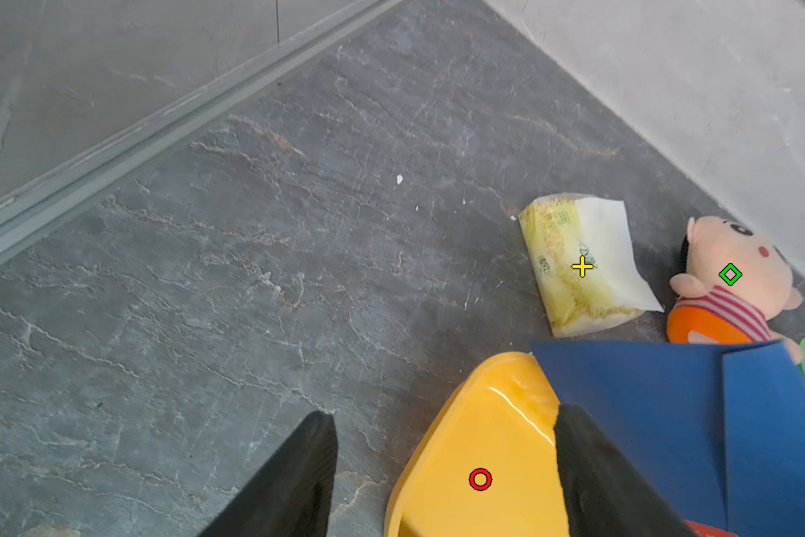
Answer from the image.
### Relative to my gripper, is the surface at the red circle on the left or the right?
For alignment with the surface at the red circle, the direction of travel is right.

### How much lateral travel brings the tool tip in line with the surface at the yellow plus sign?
Seen from the wrist camera, the surface at the yellow plus sign is offset from the fingertips by 0.129 m right.

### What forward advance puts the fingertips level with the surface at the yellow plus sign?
Along where the gripper points, the separation between its tips and the surface at the yellow plus sign is 0.234 m.

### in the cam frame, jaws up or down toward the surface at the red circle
To face the surface at the red circle head-on, the arm should shift in its camera frame down.

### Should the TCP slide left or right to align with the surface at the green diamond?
To center on the surface at the green diamond, the arm must translate right.

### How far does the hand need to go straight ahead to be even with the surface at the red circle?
Along where the gripper points, the separation between its tips and the surface at the red circle is 0.110 m.

